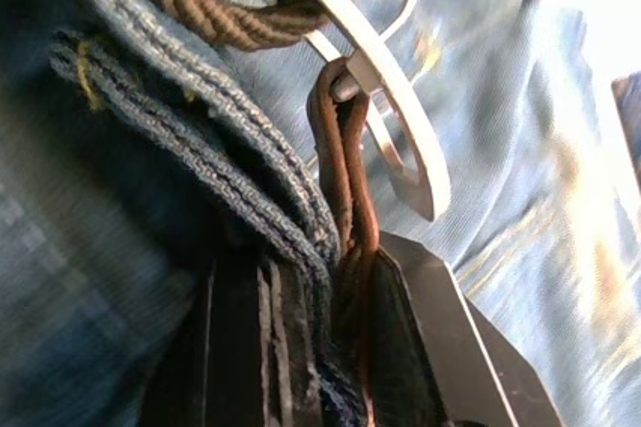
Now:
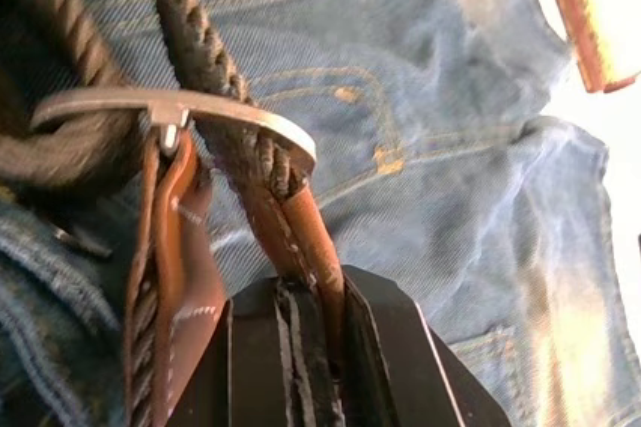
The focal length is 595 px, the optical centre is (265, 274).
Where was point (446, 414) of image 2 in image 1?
on the gripper
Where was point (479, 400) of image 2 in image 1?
on the gripper
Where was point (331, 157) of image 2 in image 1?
hidden
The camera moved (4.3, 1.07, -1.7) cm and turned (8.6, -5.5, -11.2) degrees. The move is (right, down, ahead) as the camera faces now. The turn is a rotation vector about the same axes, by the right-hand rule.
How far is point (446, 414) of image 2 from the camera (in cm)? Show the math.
Same point in image 1: it moves with the camera, so can't triangulate
Estimated depth ≈ 6.4 cm
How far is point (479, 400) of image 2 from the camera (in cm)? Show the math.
Same point in image 1: it moves with the camera, so can't triangulate
Estimated depth ≈ 6.7 cm
